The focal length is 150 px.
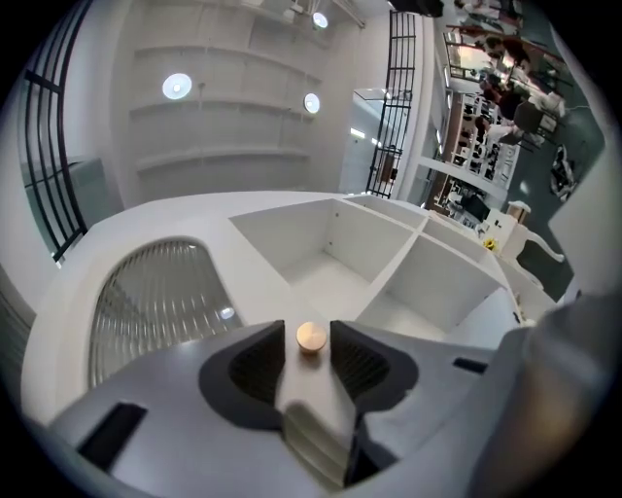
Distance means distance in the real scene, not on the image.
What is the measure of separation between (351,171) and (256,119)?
4105 millimetres

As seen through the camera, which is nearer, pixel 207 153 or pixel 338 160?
pixel 207 153

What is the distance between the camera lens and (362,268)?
0.542 metres

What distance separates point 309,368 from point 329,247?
1.834 ft

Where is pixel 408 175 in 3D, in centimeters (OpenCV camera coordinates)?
(274.5, -203.6, 338.1)

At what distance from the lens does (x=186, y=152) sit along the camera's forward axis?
264.8 centimetres

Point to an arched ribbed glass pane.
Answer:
(160, 302)

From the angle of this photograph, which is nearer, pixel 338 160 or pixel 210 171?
pixel 210 171

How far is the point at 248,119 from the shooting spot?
3237 mm

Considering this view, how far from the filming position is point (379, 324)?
1.254 ft

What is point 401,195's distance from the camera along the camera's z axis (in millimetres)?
3750

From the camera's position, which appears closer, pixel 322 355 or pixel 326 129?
pixel 322 355

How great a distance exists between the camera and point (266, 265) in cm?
17.4

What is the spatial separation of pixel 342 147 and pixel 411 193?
9.427ft

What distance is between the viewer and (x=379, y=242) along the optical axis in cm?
46.0

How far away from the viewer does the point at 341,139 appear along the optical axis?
4.496 m

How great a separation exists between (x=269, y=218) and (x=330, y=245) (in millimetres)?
324

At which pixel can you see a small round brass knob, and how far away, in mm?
(311, 337), 102 mm

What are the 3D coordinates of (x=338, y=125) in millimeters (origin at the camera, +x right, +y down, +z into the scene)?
(1020, -4344, 4248)
